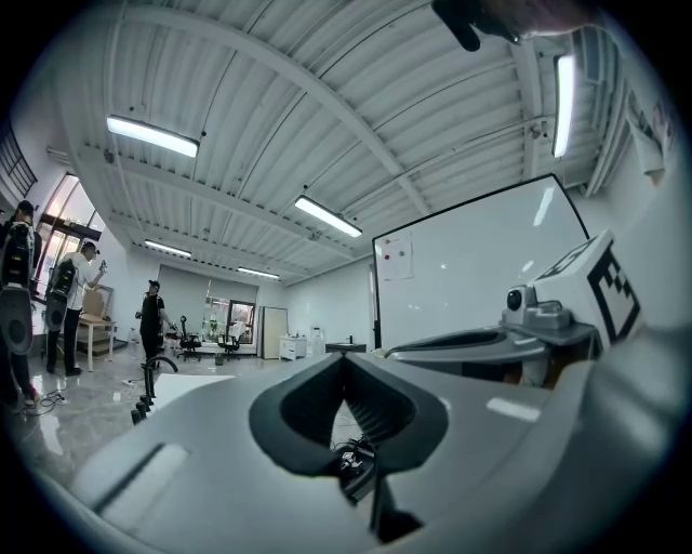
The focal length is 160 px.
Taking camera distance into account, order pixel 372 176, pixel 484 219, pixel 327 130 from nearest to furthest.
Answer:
1. pixel 484 219
2. pixel 327 130
3. pixel 372 176

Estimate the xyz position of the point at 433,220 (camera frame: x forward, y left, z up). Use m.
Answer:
(0.832, -0.499, 0.328)

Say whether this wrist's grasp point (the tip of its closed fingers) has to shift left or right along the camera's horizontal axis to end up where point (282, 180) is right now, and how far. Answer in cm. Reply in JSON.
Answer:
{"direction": "left", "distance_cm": 80.9}

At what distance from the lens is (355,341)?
3546mm

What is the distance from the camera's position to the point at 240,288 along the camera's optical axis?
473.1 cm

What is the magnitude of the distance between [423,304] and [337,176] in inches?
71.92

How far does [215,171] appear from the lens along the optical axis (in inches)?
60.85

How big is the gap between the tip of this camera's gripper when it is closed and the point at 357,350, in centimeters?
328.7

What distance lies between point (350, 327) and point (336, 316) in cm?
50.2

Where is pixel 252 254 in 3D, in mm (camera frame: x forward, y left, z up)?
(3863, 2377, 601)

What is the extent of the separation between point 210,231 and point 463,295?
407.8 cm

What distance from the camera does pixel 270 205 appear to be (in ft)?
7.434

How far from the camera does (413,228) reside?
0.905 metres

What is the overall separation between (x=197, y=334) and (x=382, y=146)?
19.531 feet

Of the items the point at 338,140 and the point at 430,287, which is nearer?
the point at 430,287

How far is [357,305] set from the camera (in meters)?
3.734

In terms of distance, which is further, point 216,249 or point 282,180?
point 216,249

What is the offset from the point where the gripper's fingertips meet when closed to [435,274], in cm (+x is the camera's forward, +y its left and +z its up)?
(66.2, -45.3, 7.3)

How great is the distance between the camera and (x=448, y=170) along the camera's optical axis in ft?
5.401

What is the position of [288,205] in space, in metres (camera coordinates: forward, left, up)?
(2.287, 0.860, 1.111)

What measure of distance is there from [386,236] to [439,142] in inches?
56.20

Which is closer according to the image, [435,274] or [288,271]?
[435,274]

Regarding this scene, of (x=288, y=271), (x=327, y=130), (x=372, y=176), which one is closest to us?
(x=327, y=130)

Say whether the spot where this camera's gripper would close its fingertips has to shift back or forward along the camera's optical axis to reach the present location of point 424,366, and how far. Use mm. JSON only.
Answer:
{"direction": "back", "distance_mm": 22}

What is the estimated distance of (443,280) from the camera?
736mm

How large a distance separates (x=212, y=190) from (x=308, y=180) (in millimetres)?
1389

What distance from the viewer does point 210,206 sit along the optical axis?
2128mm
